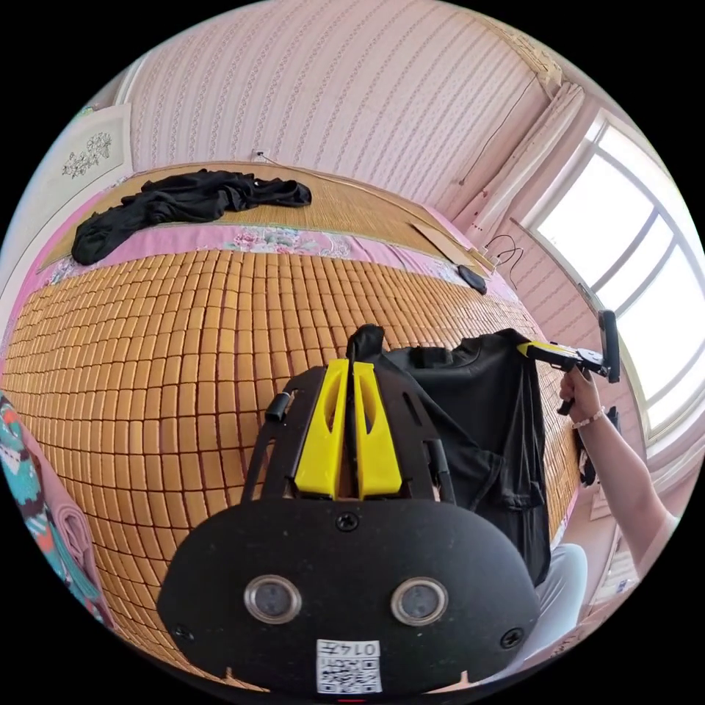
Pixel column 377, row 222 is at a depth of 66.6 cm.
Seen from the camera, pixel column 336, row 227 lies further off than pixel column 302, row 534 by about 49.0 cm.
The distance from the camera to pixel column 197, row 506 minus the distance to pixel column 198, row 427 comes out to -4.1 cm.
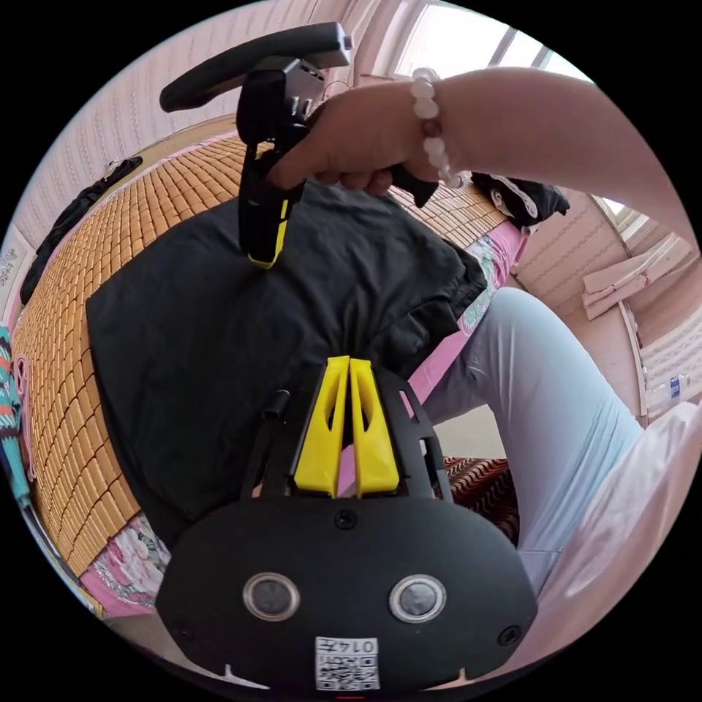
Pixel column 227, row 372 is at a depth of 14.9 cm.
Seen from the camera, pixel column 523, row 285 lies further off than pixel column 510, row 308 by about 90.9 cm.
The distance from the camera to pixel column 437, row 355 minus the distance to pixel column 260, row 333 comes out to 6.3 cm.
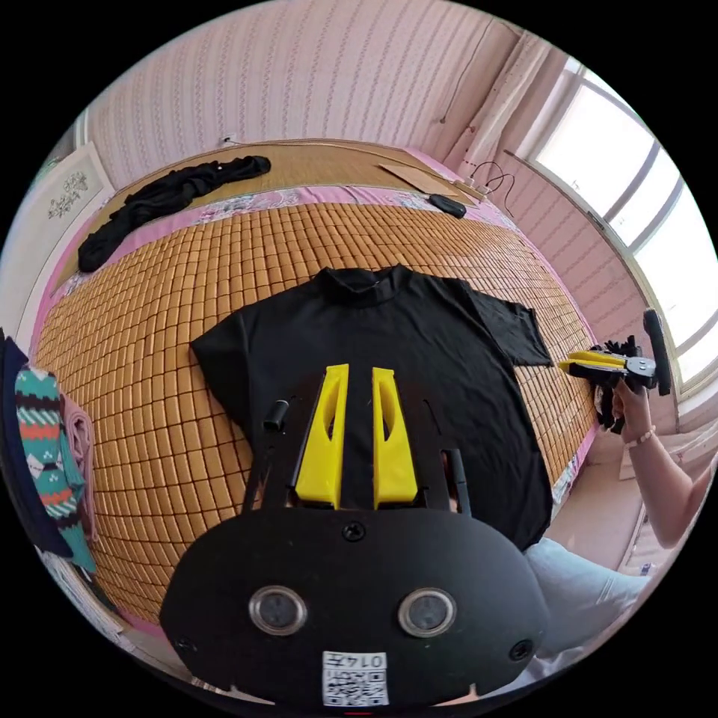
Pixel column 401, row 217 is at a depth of 50.0 cm.
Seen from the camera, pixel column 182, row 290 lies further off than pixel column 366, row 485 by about 4.4 cm.
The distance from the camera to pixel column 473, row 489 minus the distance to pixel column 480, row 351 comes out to -10.0 cm.
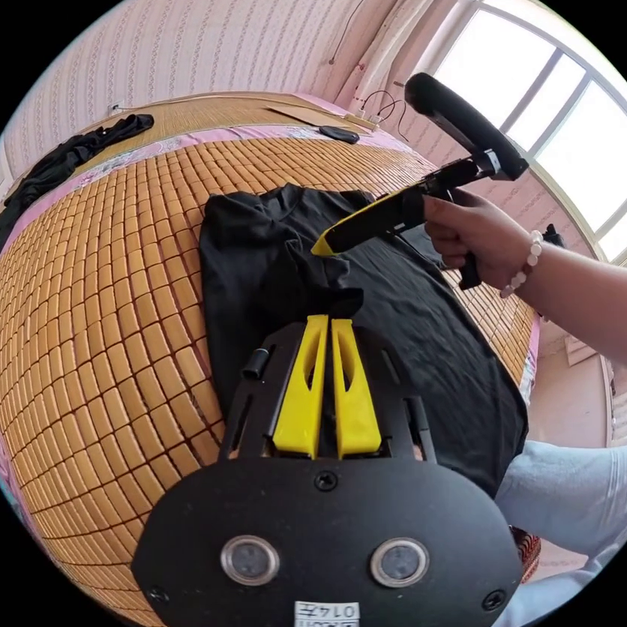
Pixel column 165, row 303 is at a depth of 19.9 cm.
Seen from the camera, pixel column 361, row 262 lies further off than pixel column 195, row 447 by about 14.3 cm.
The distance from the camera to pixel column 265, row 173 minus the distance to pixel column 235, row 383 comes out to 17.6 cm.
